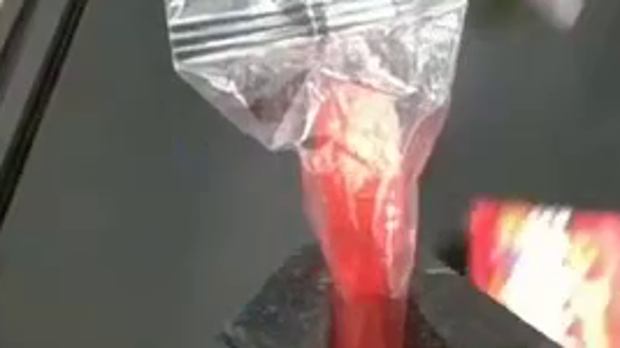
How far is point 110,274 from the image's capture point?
0.19 metres

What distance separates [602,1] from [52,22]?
0.633 feet

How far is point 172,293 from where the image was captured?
7.62 inches

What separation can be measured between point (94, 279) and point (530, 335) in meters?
0.14

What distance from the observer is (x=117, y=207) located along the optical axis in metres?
0.20

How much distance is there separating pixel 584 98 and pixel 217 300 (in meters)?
0.14

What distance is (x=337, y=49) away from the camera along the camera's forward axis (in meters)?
0.10

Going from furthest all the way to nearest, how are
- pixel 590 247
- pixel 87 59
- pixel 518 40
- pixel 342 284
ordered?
pixel 518 40 > pixel 87 59 > pixel 590 247 > pixel 342 284

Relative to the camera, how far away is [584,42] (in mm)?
265

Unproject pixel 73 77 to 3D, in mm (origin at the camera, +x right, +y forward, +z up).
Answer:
(-71, 222, 29)

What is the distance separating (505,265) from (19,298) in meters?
0.12

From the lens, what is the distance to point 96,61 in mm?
227

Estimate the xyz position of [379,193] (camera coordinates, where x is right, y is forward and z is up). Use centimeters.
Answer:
(0.9, 9.8, -0.3)

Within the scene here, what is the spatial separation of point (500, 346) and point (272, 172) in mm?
147

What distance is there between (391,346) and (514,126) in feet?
0.52

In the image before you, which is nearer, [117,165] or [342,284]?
[342,284]

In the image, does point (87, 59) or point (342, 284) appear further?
point (87, 59)

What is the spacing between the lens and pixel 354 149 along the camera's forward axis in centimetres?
10.0

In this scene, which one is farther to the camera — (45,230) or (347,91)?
(45,230)

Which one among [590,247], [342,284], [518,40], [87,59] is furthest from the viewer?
[518,40]

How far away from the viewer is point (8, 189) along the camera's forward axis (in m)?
0.20

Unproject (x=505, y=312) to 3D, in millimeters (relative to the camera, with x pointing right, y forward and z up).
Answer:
(21, 82, -15)

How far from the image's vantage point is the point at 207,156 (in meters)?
0.22
